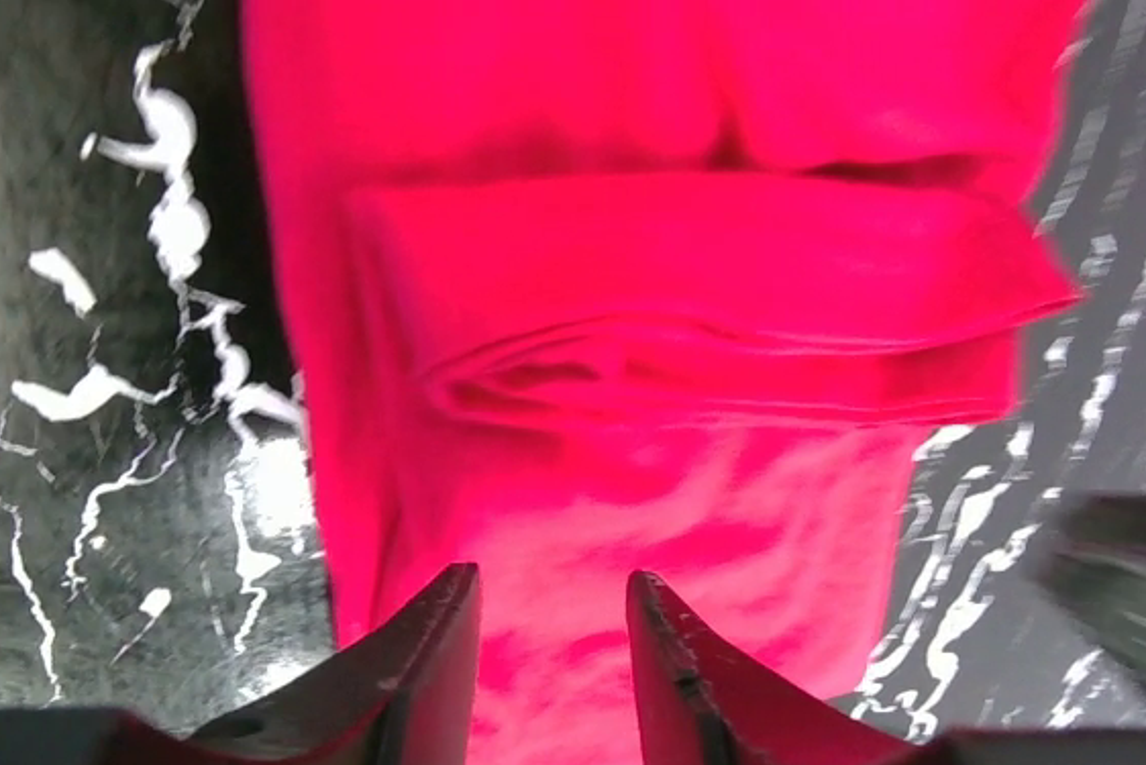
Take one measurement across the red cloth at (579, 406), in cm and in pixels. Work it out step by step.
Actual size ≈ 14.5 cm
Endpoints: (308, 406), (1010, 406)
Apparent size = 1010 − 308 = 702 px
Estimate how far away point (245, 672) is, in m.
0.183
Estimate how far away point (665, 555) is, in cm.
20.1
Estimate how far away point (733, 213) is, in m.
0.145
